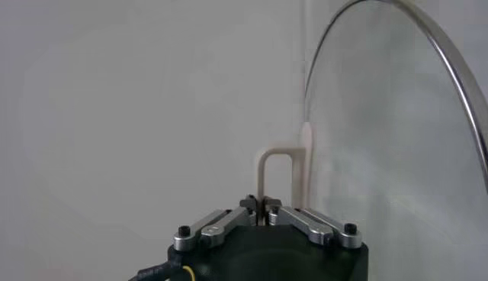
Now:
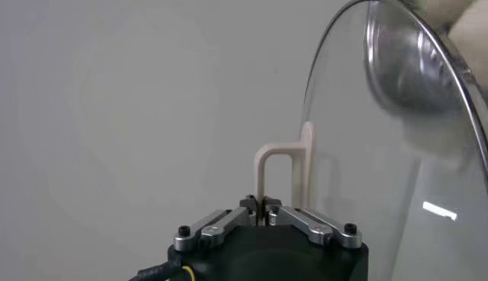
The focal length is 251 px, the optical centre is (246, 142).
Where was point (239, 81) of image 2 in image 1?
[104, 29]
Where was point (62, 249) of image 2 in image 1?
out of view
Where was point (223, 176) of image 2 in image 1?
[113, 130]
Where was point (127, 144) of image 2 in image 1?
[8, 117]
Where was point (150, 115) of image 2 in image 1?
[24, 82]
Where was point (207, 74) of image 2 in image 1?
[70, 28]
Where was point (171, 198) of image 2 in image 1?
[68, 164]
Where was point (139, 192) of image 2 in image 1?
[34, 164]
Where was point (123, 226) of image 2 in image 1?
[25, 204]
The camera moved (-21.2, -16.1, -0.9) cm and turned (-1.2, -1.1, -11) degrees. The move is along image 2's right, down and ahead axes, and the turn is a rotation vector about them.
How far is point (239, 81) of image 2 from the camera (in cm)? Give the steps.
Match in image 1: (104, 29)
Lens distortion: small
With the camera's turn undone = (104, 29) rotated by (1.2, 1.1, 11) degrees = (133, -1)
Parallax in x = 133 - 239 = -106 px
Pixels from centre = 133 - 246 = -113 px
Depth = (focal length × move right - pixels from centre × move ahead) / parallax = (251 × (-21.2) - (-113) × (-0.9)) / (-106) = (-5321.2 - 101.7) / (-106) = -5422.9 / (-106) = 51.2 cm
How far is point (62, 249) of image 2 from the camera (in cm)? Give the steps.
Match in image 1: out of view, so can't triangulate
Depth by eye ≈ 58.5 cm
